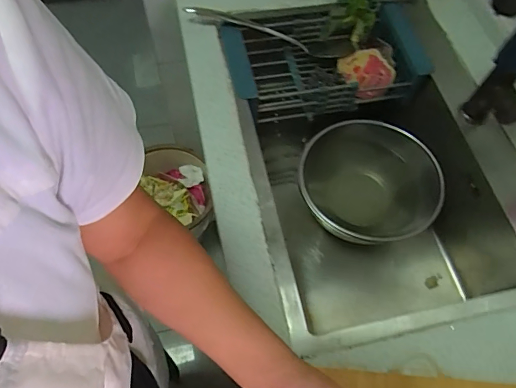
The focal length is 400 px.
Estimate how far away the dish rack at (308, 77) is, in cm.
80.3
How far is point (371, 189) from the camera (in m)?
0.697
